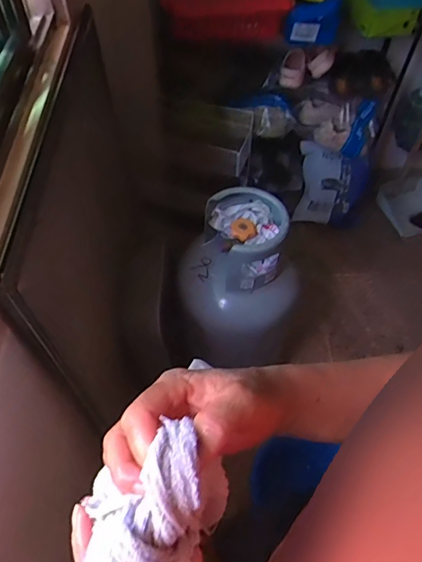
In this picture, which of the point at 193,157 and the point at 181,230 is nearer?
the point at 193,157

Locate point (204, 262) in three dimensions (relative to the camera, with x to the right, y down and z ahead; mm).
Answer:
(-15, -45, 1066)

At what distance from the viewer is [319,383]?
1.116 feet

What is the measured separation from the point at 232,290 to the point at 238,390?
0.779 meters

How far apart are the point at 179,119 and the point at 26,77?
0.807 metres

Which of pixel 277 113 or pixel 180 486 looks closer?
pixel 180 486

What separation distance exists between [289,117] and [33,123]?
3.673ft

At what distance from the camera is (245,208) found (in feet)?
3.368

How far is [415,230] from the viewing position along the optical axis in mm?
1889

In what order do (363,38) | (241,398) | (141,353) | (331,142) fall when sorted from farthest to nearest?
(331,142)
(363,38)
(141,353)
(241,398)

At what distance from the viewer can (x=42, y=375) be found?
68.9cm

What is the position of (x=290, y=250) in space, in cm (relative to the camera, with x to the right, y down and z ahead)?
(29.0, -11.4, 166.8)

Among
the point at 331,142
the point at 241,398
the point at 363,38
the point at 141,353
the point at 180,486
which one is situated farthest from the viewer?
the point at 331,142

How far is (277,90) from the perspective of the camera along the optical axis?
1.531m

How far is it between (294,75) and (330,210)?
1.797ft

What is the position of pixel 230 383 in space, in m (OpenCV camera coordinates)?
(0.012, 0.063, 0.282)

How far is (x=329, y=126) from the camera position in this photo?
1.609 meters

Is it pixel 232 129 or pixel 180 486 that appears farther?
pixel 232 129

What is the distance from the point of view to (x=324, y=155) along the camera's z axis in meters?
1.675

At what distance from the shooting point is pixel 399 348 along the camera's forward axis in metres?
1.596

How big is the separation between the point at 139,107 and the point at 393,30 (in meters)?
0.882

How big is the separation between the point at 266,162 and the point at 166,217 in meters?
0.466

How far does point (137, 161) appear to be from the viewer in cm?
145.9
